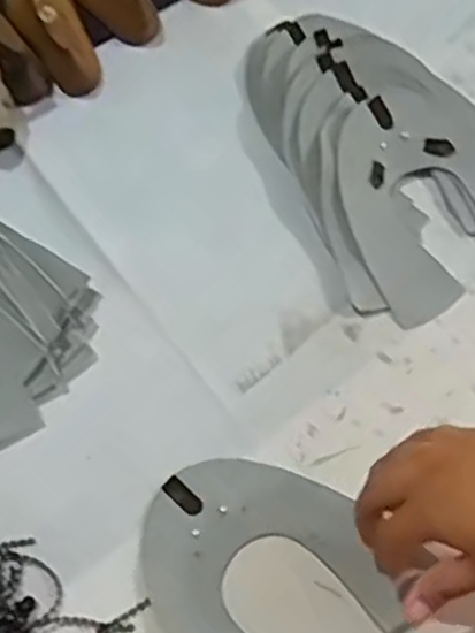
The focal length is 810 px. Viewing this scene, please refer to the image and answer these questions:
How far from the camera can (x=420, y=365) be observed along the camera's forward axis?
54.4 centimetres

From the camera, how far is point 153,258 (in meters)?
0.603

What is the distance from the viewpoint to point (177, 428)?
54.0 cm

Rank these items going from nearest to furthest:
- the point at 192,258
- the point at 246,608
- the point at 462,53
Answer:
the point at 246,608 < the point at 192,258 < the point at 462,53

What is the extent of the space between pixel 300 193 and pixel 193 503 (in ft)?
0.807

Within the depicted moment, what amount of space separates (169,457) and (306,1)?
1.359 feet

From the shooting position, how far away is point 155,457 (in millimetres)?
532

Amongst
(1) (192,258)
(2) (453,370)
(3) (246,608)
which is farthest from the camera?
(1) (192,258)

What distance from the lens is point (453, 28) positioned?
27.07 inches

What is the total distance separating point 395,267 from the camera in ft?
1.873

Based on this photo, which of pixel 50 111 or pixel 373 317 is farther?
pixel 50 111

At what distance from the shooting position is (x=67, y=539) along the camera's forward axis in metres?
0.511

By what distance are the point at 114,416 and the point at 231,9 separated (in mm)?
378

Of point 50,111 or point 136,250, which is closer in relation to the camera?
point 136,250

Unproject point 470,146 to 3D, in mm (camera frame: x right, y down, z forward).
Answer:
(175, -126, 612)

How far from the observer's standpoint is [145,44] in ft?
2.282

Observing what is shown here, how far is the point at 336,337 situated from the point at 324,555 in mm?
151

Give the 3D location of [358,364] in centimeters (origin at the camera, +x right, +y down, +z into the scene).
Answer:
(8.2, 3.3, 54.9)

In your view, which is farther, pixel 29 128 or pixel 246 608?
pixel 29 128

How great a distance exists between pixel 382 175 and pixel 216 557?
0.301m

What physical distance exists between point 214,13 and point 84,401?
1.202 ft

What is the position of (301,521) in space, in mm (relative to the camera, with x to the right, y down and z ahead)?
(40, 128, 496)

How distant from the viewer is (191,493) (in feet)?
1.683
